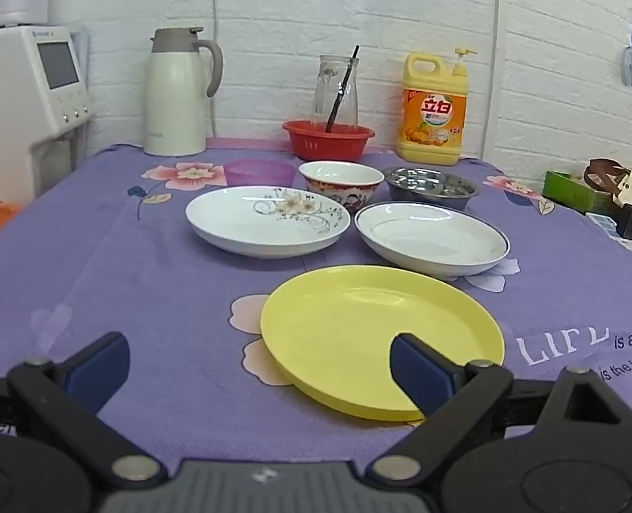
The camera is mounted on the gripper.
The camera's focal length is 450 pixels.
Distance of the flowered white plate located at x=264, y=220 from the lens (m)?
0.52 metres
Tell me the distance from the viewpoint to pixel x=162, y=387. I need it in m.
0.26 metres
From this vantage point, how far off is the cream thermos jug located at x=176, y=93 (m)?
0.77 metres
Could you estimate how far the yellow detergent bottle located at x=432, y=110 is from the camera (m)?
0.88 metres
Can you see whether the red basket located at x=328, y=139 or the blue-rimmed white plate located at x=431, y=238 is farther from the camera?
the red basket
